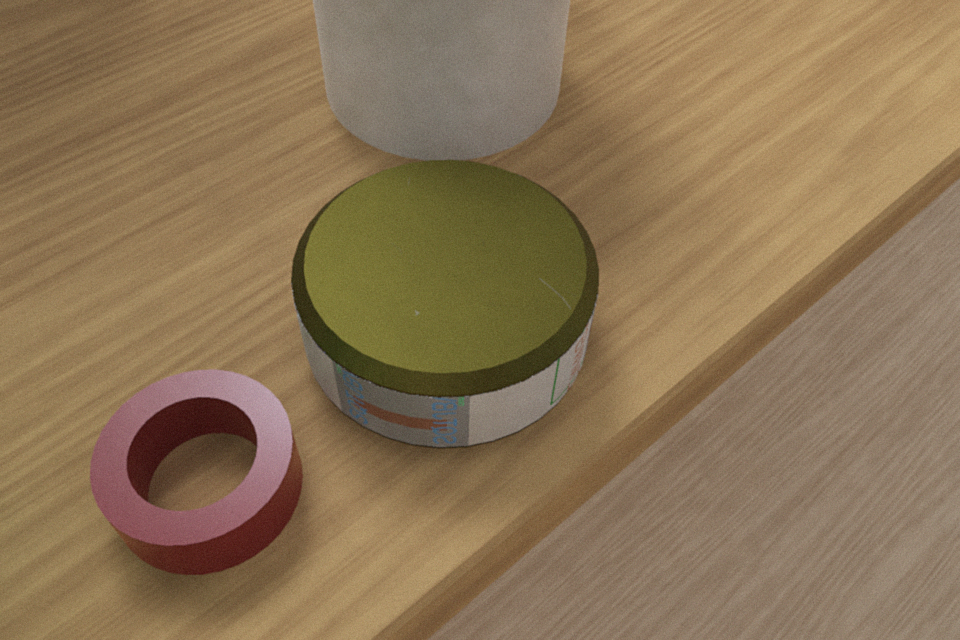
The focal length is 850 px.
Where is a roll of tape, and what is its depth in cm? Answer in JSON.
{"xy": [174, 425], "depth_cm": 22.8}
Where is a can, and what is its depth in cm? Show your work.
Location: (445, 302)
Edge pixels: (294, 304), (595, 304)
Span in pixels = 595 - 294 = 301 px
True span ≈ 8.0 cm
Distance from the camera = focal length * true span / span in pixels = 850 * 8.0 / 301 = 22.6 cm
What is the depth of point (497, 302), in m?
0.22
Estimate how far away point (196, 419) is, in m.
0.23
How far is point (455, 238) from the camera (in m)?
0.24
